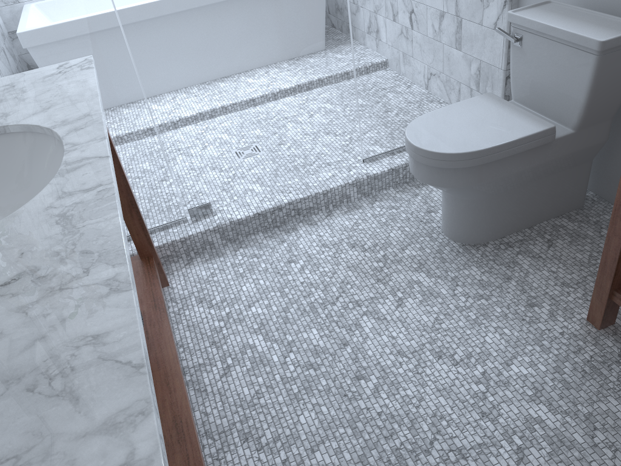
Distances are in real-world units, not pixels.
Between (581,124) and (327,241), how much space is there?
3.34ft

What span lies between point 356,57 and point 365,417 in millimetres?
4108

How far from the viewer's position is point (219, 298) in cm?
202

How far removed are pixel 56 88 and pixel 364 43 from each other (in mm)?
4148

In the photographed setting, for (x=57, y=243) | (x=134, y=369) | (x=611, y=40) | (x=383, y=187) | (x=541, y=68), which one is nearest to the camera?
(x=134, y=369)

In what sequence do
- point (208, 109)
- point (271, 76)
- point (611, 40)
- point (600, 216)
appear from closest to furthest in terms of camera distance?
point (611, 40) < point (600, 216) < point (208, 109) < point (271, 76)

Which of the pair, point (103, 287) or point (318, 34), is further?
point (318, 34)

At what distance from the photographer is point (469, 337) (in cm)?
171

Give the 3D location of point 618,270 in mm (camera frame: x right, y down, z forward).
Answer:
(871, 105, 1520)

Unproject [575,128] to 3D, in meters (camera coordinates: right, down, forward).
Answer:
(0.91, -0.36, 1.84)

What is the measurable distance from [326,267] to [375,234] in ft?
0.88

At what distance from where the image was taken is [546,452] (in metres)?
1.38

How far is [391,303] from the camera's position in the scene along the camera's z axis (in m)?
1.87

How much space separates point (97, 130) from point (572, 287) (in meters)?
1.55

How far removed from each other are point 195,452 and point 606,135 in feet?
5.61

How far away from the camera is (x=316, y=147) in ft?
13.8

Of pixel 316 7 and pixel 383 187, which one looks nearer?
pixel 383 187

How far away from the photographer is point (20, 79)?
1613 millimetres

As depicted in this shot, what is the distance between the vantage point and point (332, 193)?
2.34 metres

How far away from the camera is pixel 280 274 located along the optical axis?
6.83 ft

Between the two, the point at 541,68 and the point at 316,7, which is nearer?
the point at 541,68

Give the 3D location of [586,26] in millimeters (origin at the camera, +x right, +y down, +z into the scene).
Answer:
(893, -669, 1743)

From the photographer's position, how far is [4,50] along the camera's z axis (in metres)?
4.91
